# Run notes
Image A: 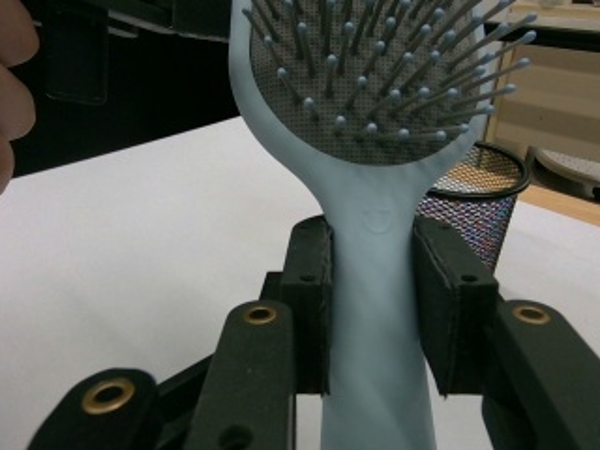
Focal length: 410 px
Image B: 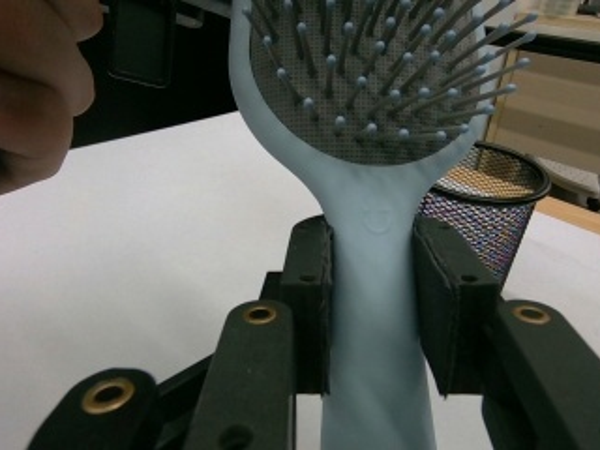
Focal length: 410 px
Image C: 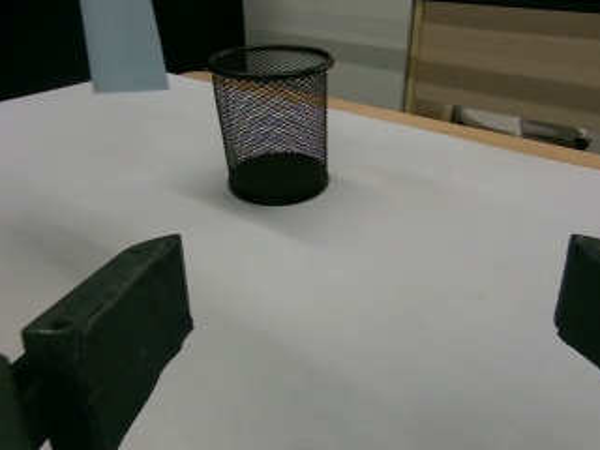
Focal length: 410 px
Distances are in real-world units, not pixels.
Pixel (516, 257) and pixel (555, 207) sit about 8.3 cm from each other.
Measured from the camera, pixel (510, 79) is 126.8 cm away.
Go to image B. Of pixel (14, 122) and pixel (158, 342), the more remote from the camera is pixel (158, 342).
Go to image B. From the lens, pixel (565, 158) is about 126.7 cm away.
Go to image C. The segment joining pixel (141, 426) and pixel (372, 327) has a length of 11.2 cm.
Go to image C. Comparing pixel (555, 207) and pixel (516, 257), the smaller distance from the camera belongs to pixel (516, 257).
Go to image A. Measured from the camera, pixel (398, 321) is 8.1 cm away.
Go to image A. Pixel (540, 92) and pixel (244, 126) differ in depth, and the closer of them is pixel (244, 126).
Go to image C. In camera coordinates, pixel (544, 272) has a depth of 23.6 cm.
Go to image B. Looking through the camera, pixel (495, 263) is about 23.4 cm away.
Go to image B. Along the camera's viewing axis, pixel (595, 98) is 113.4 cm out.
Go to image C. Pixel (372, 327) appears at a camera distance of 20.8 cm.
